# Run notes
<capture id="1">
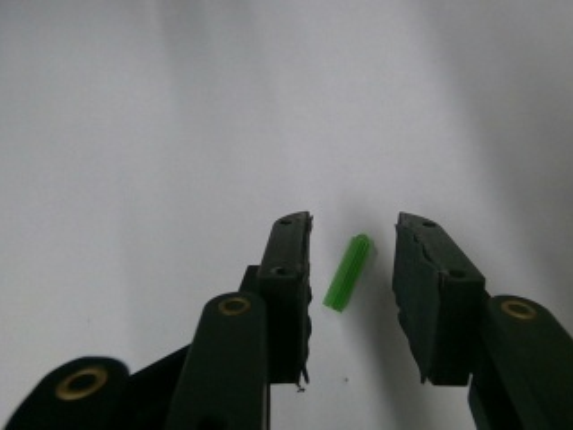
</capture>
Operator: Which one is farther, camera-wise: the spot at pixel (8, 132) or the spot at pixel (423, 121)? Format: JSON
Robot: {"result": "spot at pixel (8, 132)"}
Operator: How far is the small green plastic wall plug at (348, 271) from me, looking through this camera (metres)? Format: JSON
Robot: {"result_m": 0.122}
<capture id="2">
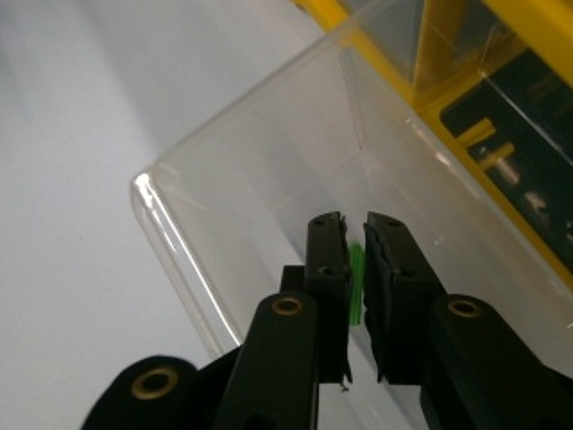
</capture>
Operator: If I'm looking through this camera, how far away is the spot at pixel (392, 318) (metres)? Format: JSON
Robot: {"result_m": 0.072}
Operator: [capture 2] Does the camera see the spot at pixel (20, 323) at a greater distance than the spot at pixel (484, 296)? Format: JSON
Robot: {"result": true}
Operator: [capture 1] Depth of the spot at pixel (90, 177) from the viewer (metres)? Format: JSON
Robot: {"result_m": 0.165}
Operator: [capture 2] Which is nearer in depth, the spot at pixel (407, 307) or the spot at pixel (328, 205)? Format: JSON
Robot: {"result": "spot at pixel (407, 307)"}
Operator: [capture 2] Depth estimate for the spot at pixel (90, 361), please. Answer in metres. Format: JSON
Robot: {"result_m": 0.213}
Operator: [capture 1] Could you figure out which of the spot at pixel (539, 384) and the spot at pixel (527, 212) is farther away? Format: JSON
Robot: {"result": "spot at pixel (527, 212)"}
